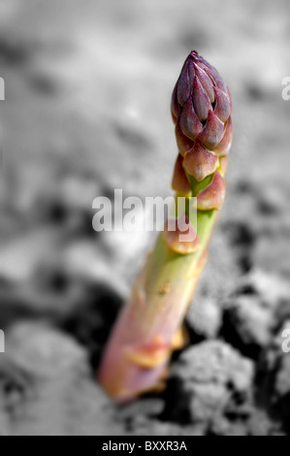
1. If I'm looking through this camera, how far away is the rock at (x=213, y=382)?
Approximately 25.9 cm.
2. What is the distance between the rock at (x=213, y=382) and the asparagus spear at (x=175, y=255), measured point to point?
Approximately 3.7 cm.
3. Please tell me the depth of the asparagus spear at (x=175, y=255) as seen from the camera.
Approximately 24.8 cm.
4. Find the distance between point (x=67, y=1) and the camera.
Approximately 38.6 cm.
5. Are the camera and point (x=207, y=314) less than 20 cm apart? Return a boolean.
False
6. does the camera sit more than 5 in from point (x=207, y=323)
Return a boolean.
True
